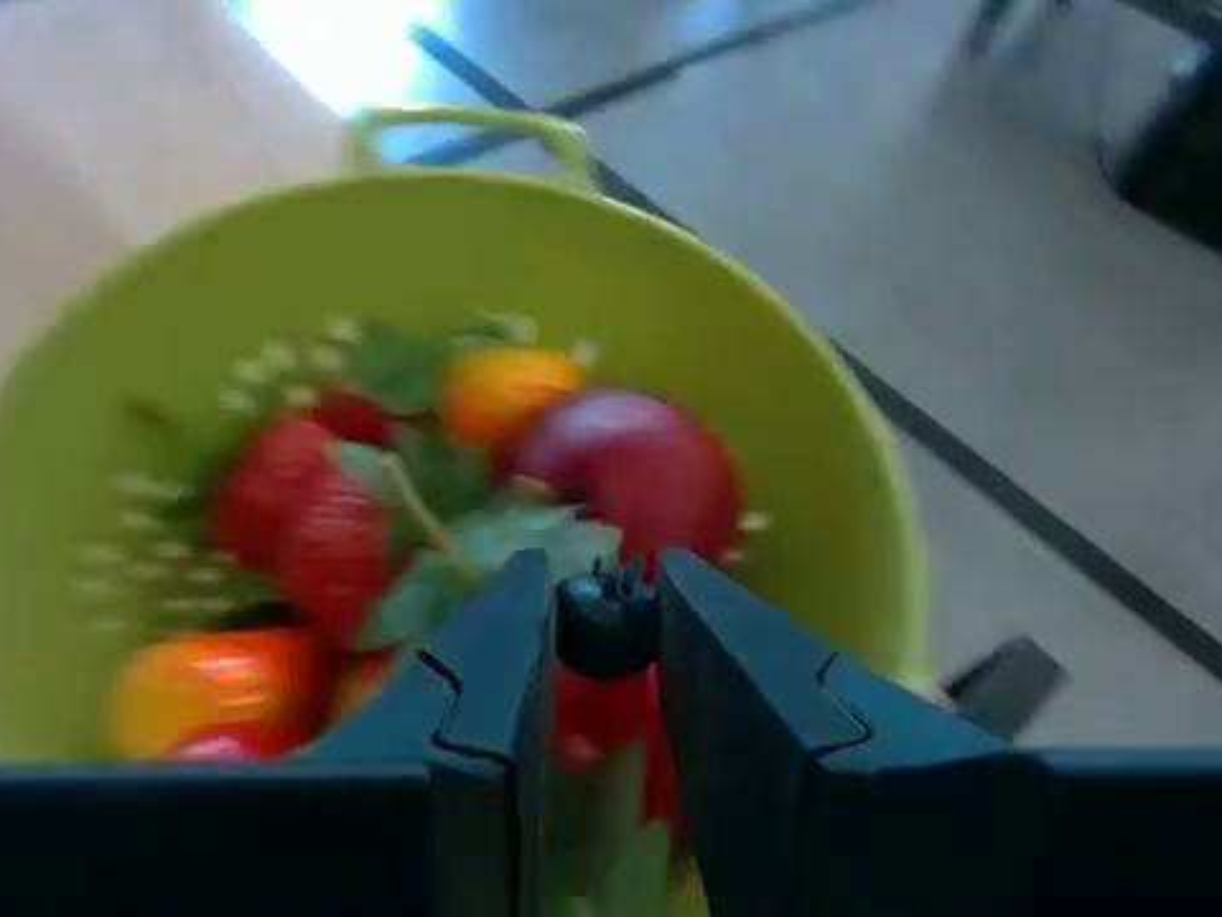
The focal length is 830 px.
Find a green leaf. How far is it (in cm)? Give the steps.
Position in the image: (395, 360)
Edge pixels: (348, 360), (441, 380)
Size in pixels = sqrt((441 - 348)**2 + (380 - 360)**2) = 95 px
Physical size ~ 2.0 cm
Distance = focal length * physical size / size in pixels = 830 * 2.0 / 95 = 17.5 cm
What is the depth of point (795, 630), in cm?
8.2
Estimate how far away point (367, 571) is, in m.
0.132
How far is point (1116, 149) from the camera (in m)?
2.233
